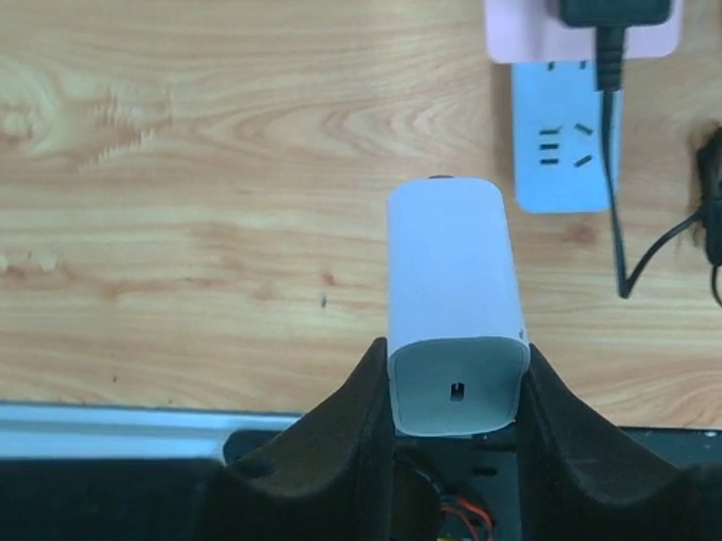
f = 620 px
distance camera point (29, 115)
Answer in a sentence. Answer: That's 33.1 cm.
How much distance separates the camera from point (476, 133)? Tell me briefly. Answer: 28.4 cm, roughly.
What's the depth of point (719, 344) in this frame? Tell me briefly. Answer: 29.7 cm from the camera.
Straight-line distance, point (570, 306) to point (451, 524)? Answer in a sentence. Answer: My estimate is 16.1 cm.
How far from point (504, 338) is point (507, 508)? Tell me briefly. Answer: Roughly 29.0 cm in a straight line.
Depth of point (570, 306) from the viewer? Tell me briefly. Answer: 30.8 cm from the camera.
